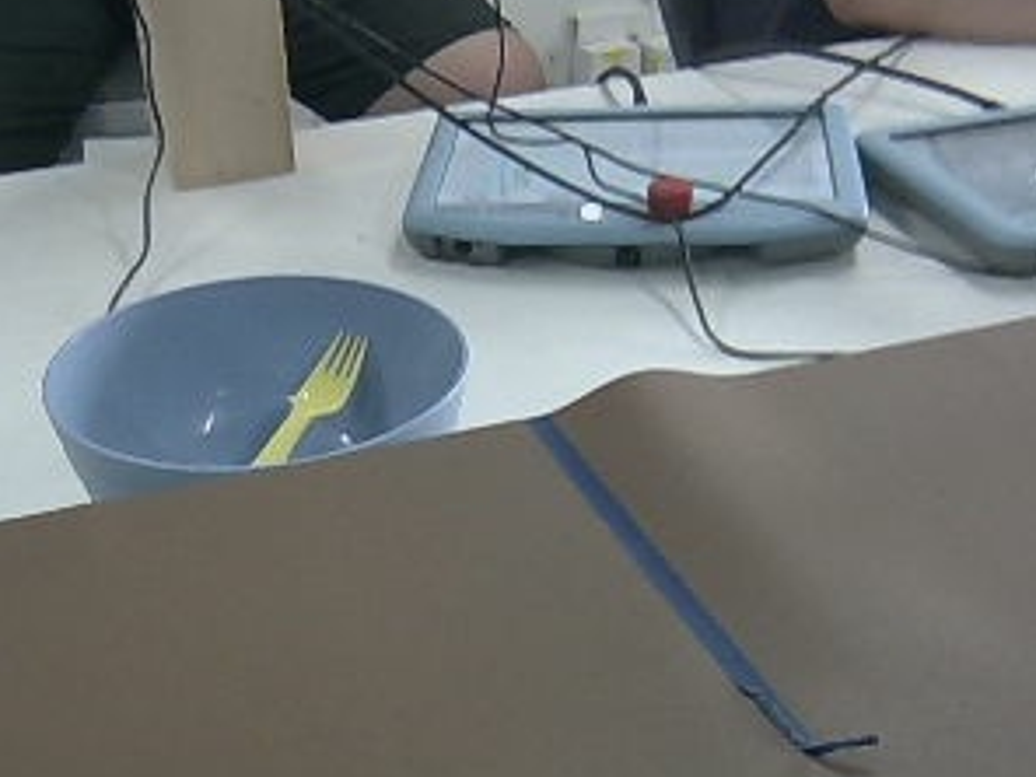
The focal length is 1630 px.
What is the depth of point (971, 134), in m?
1.12
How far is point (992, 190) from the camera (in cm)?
104.0
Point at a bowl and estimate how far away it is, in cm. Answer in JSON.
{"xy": [162, 397], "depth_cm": 79.2}
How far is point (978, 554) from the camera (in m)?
0.58
